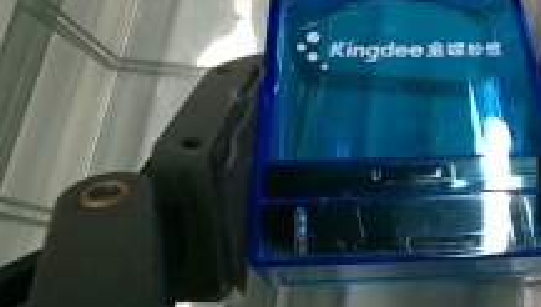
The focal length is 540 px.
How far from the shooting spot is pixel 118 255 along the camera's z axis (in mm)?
67

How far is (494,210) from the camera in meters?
0.082

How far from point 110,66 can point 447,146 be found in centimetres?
11.8

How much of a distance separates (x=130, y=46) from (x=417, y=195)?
12.0 centimetres

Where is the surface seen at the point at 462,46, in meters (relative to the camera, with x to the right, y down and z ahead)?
(0.034, -0.019, 0.091)

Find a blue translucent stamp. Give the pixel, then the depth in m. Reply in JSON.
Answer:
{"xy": [405, 123], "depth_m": 0.090}

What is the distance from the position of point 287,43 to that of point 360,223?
35 mm

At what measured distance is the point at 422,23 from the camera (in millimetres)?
94

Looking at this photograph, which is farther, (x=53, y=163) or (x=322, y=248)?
(x=53, y=163)

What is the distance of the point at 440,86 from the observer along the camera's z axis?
0.090m

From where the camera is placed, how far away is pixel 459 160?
86mm

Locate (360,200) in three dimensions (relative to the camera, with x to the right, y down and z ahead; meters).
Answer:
(0.014, 0.007, 0.086)

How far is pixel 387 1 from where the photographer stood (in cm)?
9.5

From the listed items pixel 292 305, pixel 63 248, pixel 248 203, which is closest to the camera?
pixel 63 248

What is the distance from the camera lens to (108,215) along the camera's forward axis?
0.073 m

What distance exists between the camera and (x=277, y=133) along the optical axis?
0.307 ft

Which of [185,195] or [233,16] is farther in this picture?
[233,16]
